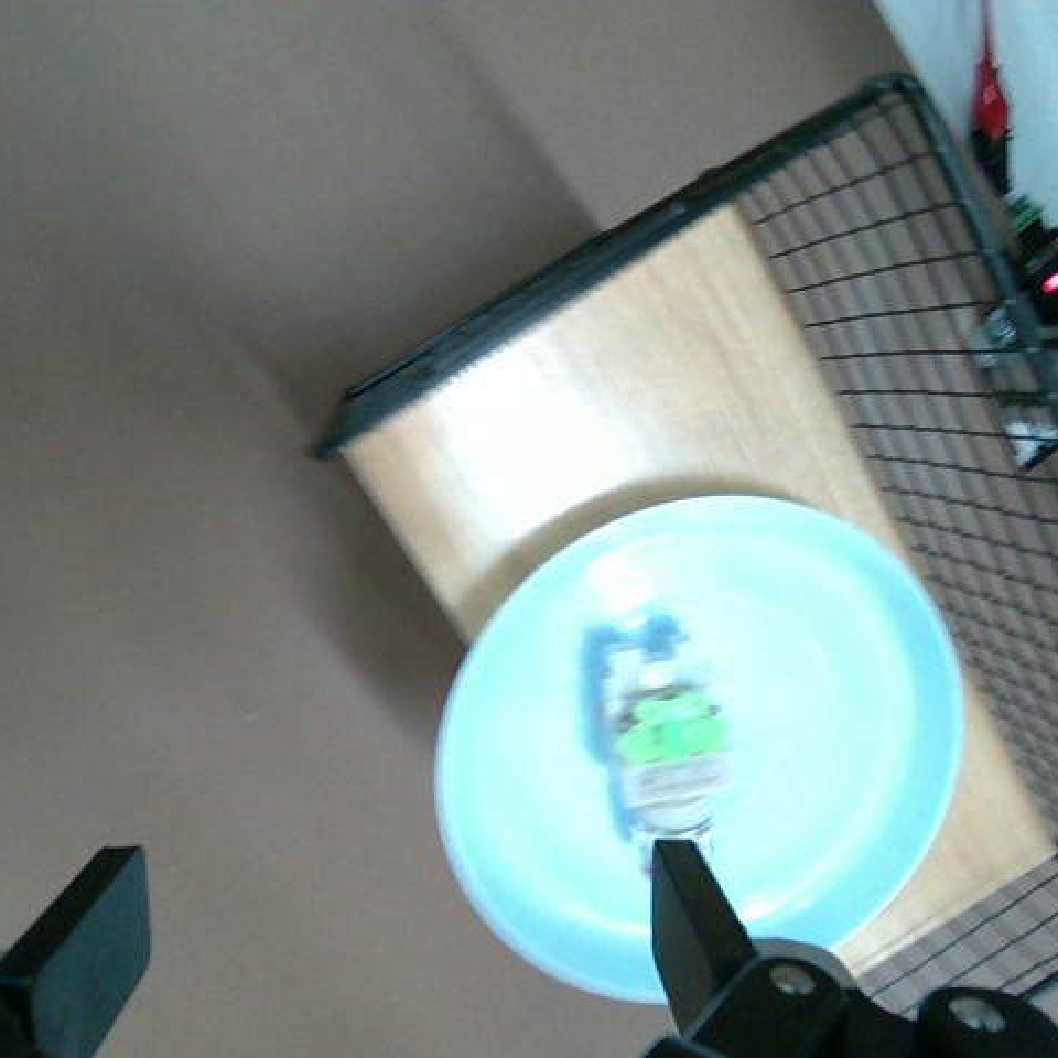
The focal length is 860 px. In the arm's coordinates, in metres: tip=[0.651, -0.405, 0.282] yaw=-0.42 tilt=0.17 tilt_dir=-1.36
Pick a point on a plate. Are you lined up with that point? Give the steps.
Plate: at (807, 684)
Going straight down, the gripper lands at: (383, 537)
Error right in the image: about 0.151 m
Error up in the image: about -0.026 m
Image right, in the arm's axes = (cos(yaw), sin(yaw)) = (cos(-0.42), sin(-0.42)) = (0.913, -0.408)
Image up, in the arm's axes = (-sin(yaw), cos(yaw)) = (0.408, 0.913)
Move = error right * image right + error up * image up = 0.151 * (0.913, -0.408) + (-0.026) * (0.408, 0.913) = (0.127, -0.085) m
Goal = tip + move = (0.651, -0.405) + (0.127, -0.085) = (0.778, -0.490) m
Distance to move = sqrt(0.127^2 + (-0.085)^2) = 0.153 m
Lined up (within 0.02 m)? 0.153 >= 0.02, so no
